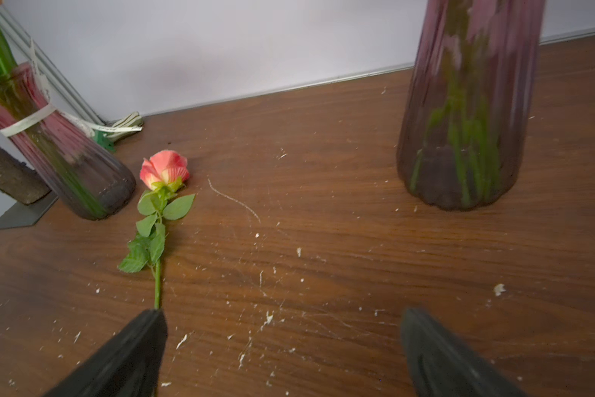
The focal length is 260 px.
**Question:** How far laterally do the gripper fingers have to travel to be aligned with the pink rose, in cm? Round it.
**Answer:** Left 16 centimeters.

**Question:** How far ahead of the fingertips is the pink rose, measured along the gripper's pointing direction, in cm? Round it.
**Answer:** 30 centimeters.

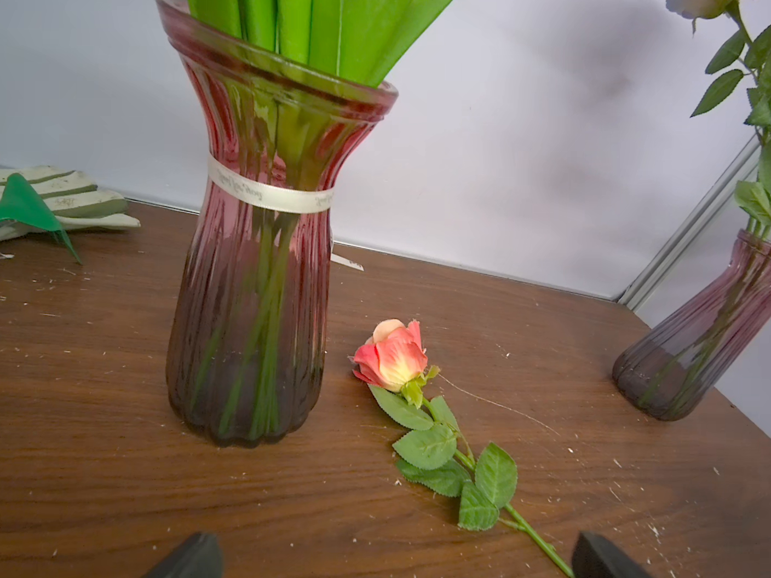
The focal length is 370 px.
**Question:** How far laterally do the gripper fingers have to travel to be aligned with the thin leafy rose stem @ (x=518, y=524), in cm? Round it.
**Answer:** Right 10 centimeters.

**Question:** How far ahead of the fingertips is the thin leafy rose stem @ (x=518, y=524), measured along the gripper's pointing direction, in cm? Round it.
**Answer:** 13 centimeters.

